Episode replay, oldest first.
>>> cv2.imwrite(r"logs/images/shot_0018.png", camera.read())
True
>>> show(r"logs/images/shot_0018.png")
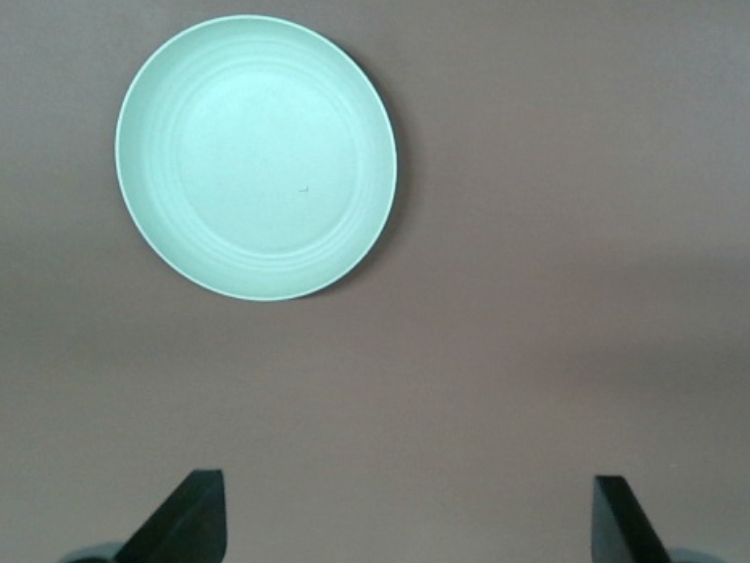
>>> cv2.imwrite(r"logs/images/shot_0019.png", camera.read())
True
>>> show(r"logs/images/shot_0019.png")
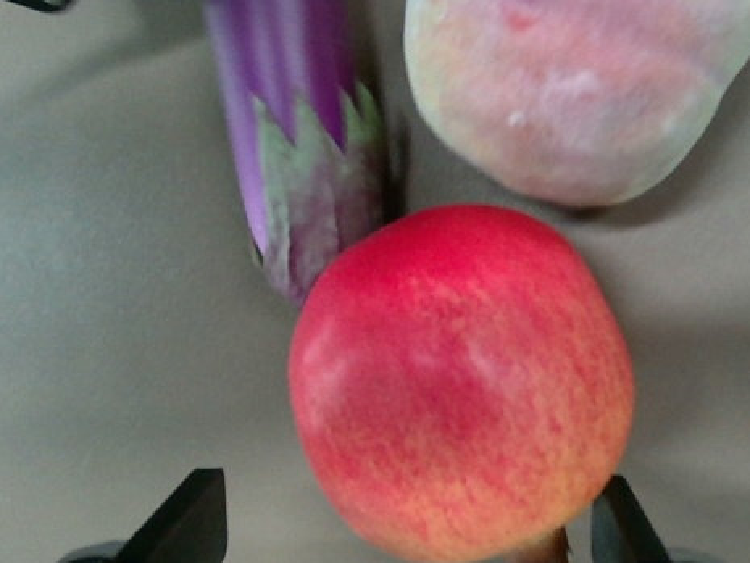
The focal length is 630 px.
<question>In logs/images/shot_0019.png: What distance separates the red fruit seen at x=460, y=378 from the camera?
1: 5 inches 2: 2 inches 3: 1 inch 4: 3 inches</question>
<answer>1</answer>
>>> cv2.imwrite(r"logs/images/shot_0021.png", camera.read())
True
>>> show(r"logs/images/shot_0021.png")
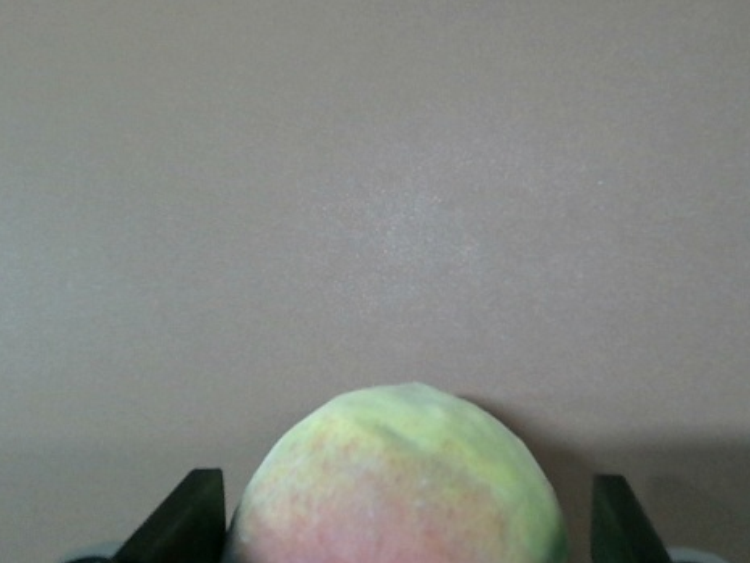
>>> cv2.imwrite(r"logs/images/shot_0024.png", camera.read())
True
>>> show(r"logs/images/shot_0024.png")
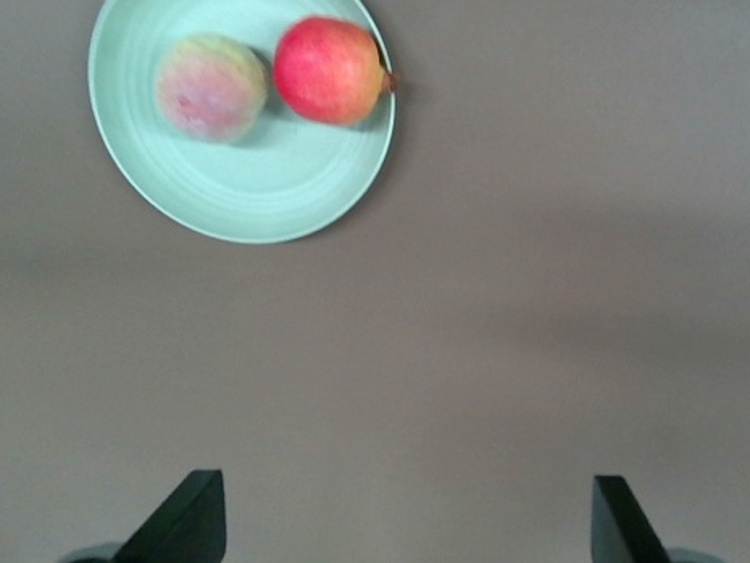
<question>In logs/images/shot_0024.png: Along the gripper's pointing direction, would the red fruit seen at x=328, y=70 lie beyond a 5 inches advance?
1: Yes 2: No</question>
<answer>1</answer>
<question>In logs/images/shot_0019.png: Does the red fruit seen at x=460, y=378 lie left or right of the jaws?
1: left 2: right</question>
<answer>2</answer>
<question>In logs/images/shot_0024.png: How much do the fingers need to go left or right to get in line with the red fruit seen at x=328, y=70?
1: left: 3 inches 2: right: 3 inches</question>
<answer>1</answer>
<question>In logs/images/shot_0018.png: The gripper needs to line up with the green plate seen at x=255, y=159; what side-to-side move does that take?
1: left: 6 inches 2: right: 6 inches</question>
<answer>1</answer>
